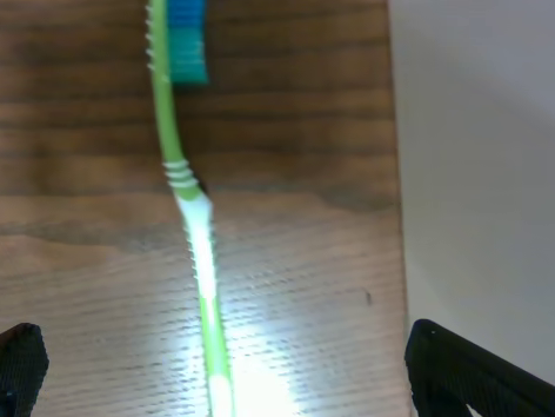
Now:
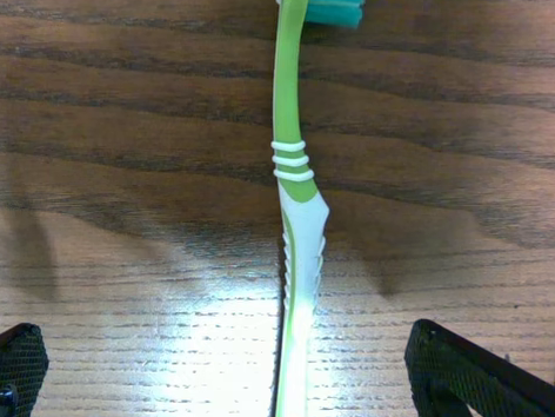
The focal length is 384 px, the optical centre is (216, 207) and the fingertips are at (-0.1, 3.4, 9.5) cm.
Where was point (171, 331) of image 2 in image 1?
[119, 312]
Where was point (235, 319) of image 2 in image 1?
[166, 295]
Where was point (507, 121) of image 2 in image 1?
[324, 129]
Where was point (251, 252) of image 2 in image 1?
[167, 243]
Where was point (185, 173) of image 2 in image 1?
[111, 194]
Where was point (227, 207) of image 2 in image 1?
[145, 214]
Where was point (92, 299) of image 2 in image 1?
[57, 297]
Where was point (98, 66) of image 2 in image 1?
[39, 130]
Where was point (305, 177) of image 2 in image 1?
[190, 184]
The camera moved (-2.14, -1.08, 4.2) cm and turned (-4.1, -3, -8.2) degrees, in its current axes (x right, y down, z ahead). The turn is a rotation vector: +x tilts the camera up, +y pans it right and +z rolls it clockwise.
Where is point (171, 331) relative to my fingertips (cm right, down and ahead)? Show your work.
Match in image 1: (119, 312)
Lens distortion: small
With the camera's turn undone = (119, 312) rotated by (4.1, 3, 8.2) degrees = (130, 269)
Disparity in y = 269 − 331 = -62 px
Pixels from centre = 269 − 207 = 62 px
Depth = (focal length × move down − pixels from centre × move ahead) / disparity = (384 × (-1.08) − 62 × 4.2) / (-62) = (-414.72 − 260.4) / (-62) = -675.12 / (-62) = 10.9 cm
Right of the camera = (x − centre x) × depth / focal length = (171 − 216) × 10.9 / 384 = -1.3 cm
Down from the camera = (y − centre y) × depth / focal length = (331 − 207) × 10.9 / 384 = 3.5 cm
From the fingertips = (right, down, depth) − fingertips = (-1.3, 3.5, 10.9) − (-0.1, 3.4, 9.5) = (-1.2, 0.1, 1.4) cm
Between the fingers? maybe
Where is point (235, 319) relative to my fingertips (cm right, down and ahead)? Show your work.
Match in image 1: (166, 295)
Lens distortion: small
With the camera's turn undone = (166, 295) rotated by (4.1, 3, 8.2) degrees = (177, 260)
Disparity in y = 260 − 319 = -59 px
Pixels from centre = 260 − 207 = 53 px
Depth = (focal length × move down − pixels from centre × move ahead) / disparity = (384 × (-1.08) − 53 × 4.2) / (-59) = (-414.72 − 222.6) / (-59) = -637.32 / (-59) = 10.8 cm
Right of the camera = (x − centre x) × depth / focal length = (235 − 216) × 10.8 / 384 = 0.5 cm
Down from the camera = (y − centre y) × depth / focal length = (319 − 207) × 10.8 / 384 = 3.2 cm
From the fingertips = (right, down, depth) − fingertips = (0.5, 3.2, 10.8) − (-0.1, 3.4, 9.5) = (0.6, -0.2, 1.3) cm
Between the fingers? maybe
